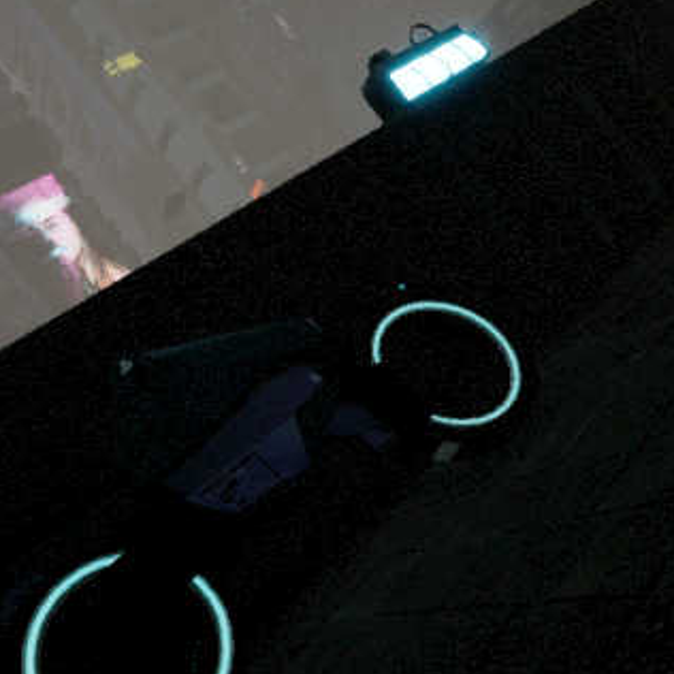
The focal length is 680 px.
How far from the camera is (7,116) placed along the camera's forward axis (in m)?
59.4

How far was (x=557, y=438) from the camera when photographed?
10.0ft

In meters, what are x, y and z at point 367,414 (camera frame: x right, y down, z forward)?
(0.15, 0.41, 3.40)

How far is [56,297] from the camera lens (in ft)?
254

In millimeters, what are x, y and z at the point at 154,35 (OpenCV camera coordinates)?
(-20827, -33010, 81328)

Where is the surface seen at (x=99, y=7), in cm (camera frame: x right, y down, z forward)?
(-2757, -3680, 8286)

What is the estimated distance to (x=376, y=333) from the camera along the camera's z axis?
3701mm

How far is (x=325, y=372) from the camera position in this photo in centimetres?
409

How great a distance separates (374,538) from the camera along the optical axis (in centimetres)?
357

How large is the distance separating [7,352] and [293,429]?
158cm

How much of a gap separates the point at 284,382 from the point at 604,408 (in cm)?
144

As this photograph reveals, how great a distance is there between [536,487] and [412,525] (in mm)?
829

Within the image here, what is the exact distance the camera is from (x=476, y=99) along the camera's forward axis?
19.6 ft

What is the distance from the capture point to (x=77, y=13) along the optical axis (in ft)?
267

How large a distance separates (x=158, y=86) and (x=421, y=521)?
86.8 m

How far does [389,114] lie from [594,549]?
4.28 meters

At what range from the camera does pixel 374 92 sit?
5.56 m
